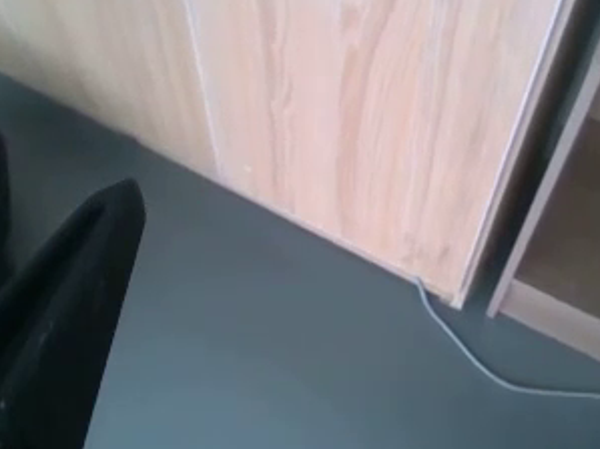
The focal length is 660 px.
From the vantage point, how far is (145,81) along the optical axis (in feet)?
3.183

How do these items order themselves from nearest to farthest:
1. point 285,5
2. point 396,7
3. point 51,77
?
1. point 396,7
2. point 285,5
3. point 51,77

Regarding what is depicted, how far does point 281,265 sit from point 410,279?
212 millimetres

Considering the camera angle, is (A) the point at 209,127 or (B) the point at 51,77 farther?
(B) the point at 51,77

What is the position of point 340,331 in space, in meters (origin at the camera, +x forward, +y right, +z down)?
(1.020, 0.062, 0.168)

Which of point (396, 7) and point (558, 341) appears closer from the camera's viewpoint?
point (396, 7)

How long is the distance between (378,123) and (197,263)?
1.463ft

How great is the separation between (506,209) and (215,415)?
497 millimetres

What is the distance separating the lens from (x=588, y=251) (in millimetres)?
966

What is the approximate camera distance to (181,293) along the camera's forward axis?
1062 mm

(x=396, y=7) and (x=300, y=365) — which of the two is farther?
(x=300, y=365)

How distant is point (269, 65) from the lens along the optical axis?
0.805 m

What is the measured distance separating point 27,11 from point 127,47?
0.632 ft

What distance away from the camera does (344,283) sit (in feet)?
3.511

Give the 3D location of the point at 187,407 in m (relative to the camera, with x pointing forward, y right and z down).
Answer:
(0.953, -0.161, 0.265)

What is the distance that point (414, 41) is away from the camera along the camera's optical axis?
67.1cm

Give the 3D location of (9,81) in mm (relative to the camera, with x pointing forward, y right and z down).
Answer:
(1291, -558, -274)

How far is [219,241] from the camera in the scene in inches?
43.97

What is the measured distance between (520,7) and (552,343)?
603 millimetres

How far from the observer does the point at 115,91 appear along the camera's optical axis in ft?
3.392

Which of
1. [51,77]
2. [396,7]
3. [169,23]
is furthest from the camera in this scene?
[51,77]

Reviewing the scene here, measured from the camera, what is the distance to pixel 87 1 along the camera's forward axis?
0.902 m

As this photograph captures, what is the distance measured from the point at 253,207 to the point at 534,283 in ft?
1.598
